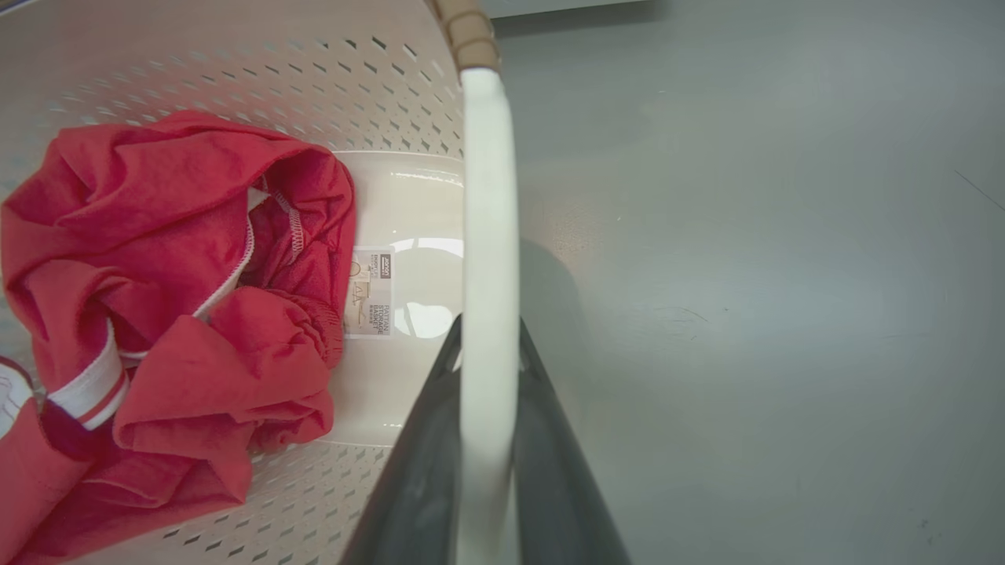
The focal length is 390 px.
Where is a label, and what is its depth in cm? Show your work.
Pixel: (370, 291)
Edges: (368, 249), (368, 336)
Size in pixels = 336 − 249 = 87 px
Physical size ≈ 5.5 cm
Distance = focal length × physical size ÷ size in pixels = 390 × 5.5 ÷ 87 = 24.7 cm
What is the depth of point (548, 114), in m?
0.241
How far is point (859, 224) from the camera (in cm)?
19.5
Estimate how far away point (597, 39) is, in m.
0.238
